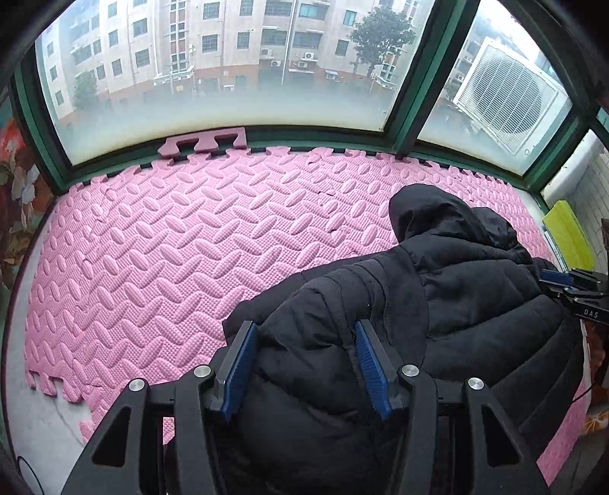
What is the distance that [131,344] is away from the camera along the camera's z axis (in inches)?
7.02

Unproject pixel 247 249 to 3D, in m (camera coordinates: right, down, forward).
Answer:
(-0.061, -0.013, 0.242)

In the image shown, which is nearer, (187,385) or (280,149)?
(187,385)

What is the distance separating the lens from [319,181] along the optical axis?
308 millimetres

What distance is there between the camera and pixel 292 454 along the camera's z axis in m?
0.085

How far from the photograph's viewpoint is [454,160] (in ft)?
1.453

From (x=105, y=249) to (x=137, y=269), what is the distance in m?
0.072

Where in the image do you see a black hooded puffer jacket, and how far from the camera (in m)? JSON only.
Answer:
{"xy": [449, 289], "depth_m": 0.139}

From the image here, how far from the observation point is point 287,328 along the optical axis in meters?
0.122

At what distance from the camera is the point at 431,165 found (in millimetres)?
397

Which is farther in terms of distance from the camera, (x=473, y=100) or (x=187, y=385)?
(x=473, y=100)

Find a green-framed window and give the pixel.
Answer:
(404, 122)

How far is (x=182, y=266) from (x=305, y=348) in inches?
6.88

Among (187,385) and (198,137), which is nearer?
(187,385)

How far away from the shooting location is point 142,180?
0.277m

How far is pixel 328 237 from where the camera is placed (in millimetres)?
264

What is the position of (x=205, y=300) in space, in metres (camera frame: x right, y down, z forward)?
(-0.098, 0.037, 0.213)

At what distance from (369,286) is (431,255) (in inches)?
2.32

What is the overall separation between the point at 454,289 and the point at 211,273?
21.8 cm
